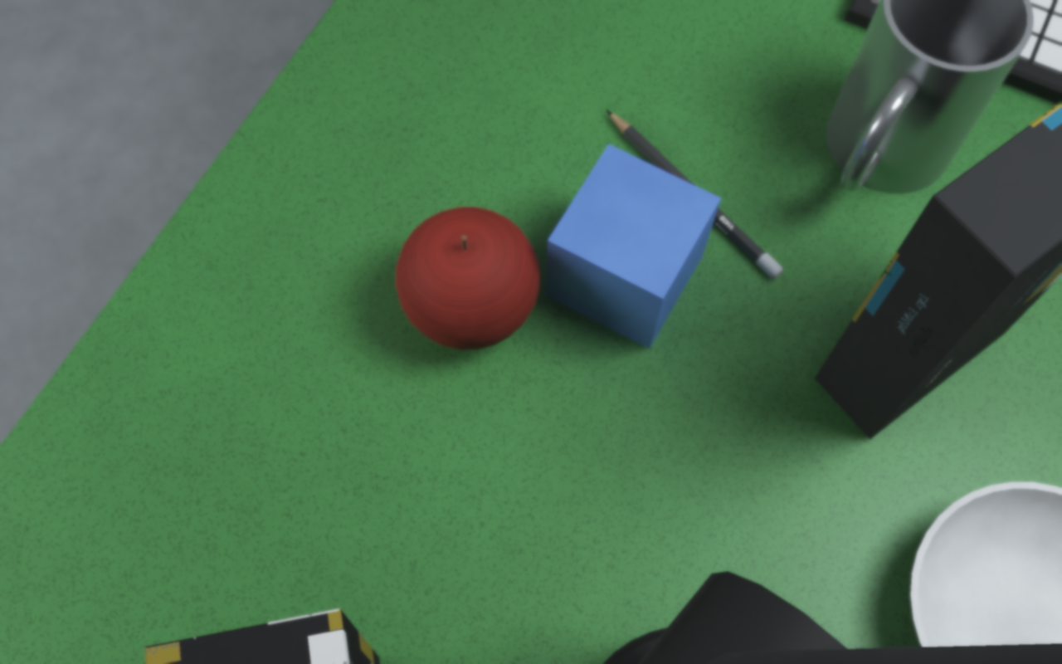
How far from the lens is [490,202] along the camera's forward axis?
62.7 cm

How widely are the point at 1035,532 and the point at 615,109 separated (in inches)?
12.07

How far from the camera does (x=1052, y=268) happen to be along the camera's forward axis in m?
0.475

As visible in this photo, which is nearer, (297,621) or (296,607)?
(297,621)

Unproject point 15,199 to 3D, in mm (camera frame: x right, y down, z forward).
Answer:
(-687, -176, 1558)

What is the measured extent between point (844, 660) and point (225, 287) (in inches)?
16.06

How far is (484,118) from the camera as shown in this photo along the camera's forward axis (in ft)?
2.126

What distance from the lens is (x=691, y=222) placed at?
21.82 inches

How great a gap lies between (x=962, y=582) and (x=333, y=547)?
0.968 feet

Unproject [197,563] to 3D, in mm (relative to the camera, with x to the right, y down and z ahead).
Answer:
(-157, 109, 550)

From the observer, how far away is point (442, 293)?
0.541m

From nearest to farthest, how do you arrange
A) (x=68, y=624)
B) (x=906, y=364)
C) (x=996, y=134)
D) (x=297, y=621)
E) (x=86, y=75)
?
(x=297, y=621), (x=906, y=364), (x=68, y=624), (x=996, y=134), (x=86, y=75)

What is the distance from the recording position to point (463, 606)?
0.543m

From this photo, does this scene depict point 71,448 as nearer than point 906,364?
No

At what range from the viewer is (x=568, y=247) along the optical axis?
21.59 inches

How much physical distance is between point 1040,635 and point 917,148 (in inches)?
9.48

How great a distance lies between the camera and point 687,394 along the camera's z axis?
585mm

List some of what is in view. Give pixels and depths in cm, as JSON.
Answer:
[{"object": "block", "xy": [629, 245], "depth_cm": 54.9}, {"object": "pencil", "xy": [721, 217], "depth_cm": 61.6}]
